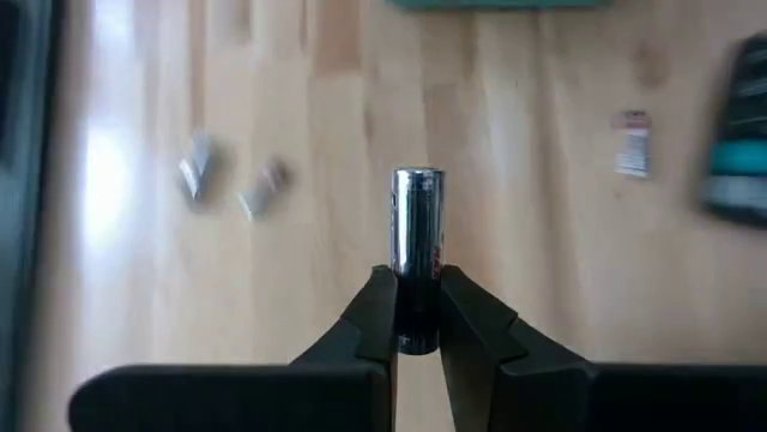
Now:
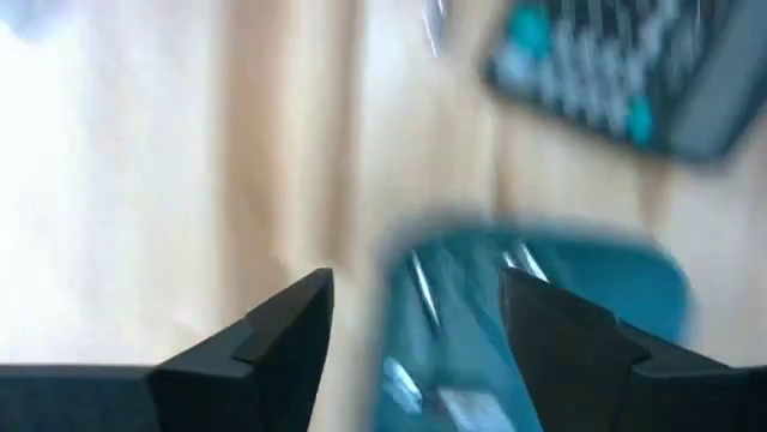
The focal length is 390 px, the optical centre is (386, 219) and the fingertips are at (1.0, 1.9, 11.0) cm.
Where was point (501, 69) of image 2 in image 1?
[727, 199]
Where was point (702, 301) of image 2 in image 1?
out of view
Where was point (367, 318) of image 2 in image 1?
out of view
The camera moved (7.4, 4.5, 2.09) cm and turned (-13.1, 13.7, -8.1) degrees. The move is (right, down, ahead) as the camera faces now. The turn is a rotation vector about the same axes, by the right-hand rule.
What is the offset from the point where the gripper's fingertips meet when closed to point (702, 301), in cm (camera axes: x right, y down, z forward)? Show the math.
Same point in image 1: out of view, so can't triangulate
Depth ≈ 26.4 cm
Right of the camera ≈ 21.8 cm
Down from the camera ≈ 5.7 cm
From the fingertips = (right, down, depth) − fingertips = (21.8, 5.7, 26.4) − (1.0, 1.9, 11.0) = (20.8, 3.8, 15.4) cm
Between the fingers? no
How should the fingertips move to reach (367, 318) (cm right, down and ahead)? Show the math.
Same point in image 1: out of view, so can't triangulate
Depth ≈ 25.6 cm
Right of the camera = (x − centre x) × depth / focal length = (367 − 386) × 25.6 / 390 = -1.2 cm
Down from the camera = (y − centre y) × depth / focal length = (318 − 219) × 25.6 / 390 = 6.5 cm
From the fingertips = (right, down, depth) − fingertips = (-1.2, 6.5, 25.6) − (1.0, 1.9, 11.0) = (-2.2, 4.6, 14.6) cm
Between the fingers? no
